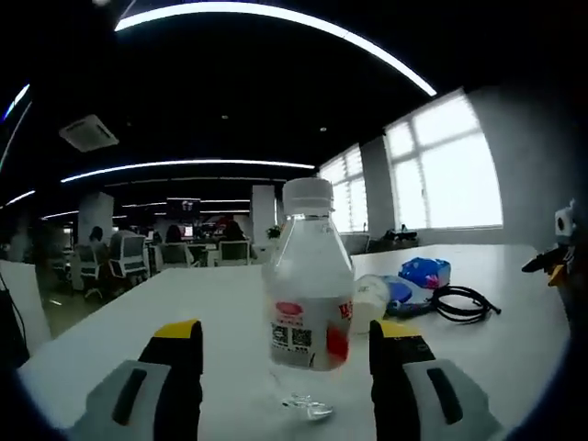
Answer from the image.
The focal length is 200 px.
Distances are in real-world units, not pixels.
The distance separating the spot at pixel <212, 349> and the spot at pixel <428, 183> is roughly two hundred eighty-seven centimetres.
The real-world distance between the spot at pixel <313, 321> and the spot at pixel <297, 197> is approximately seven centimetres.
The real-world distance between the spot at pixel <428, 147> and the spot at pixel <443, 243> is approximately one hundred thirty-two centimetres.
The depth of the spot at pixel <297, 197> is twelve centimetres.
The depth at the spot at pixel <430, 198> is two hundred thirteen centimetres.
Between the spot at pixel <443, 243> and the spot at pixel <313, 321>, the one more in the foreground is the spot at pixel <313, 321>.
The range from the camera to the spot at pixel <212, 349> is twenty-two centimetres.
